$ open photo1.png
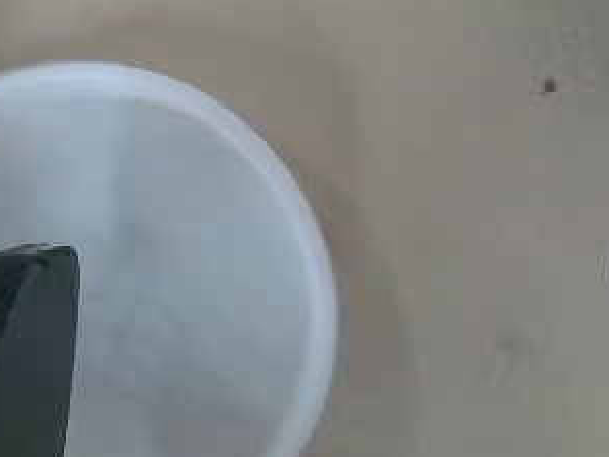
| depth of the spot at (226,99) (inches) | 4.4 |
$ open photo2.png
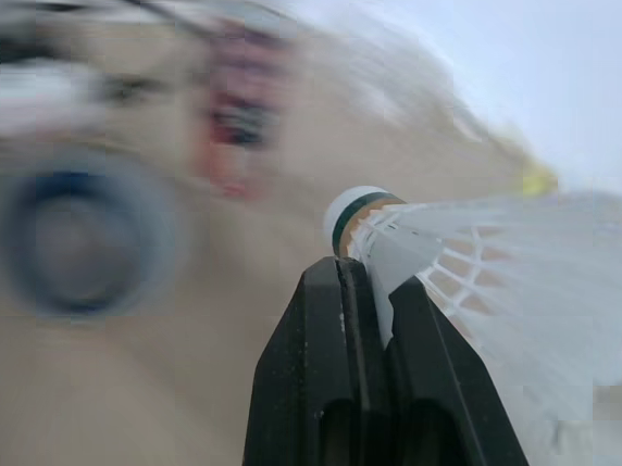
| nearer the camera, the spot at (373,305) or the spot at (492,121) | spot at (373,305) |
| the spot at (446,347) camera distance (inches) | 2.5 |
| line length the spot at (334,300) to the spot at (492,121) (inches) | 27.3 |
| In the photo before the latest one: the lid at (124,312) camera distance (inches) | 4.3 |
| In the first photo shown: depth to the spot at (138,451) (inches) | 4.2 |
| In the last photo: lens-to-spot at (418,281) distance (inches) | 2.9 |
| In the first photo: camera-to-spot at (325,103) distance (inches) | 4.5 |
